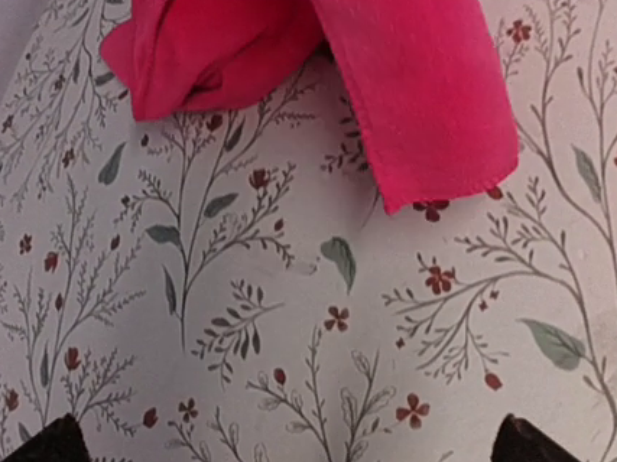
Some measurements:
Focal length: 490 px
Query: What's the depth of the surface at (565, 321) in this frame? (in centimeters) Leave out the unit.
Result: 18.3
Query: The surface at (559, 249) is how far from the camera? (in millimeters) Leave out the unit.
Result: 192
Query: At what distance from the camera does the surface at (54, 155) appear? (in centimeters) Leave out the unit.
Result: 34.6
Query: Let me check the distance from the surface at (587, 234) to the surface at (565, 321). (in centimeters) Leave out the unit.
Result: 3.8
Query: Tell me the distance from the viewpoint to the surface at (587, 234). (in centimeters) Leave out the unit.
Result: 18.9
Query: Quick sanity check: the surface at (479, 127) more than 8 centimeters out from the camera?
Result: Yep.
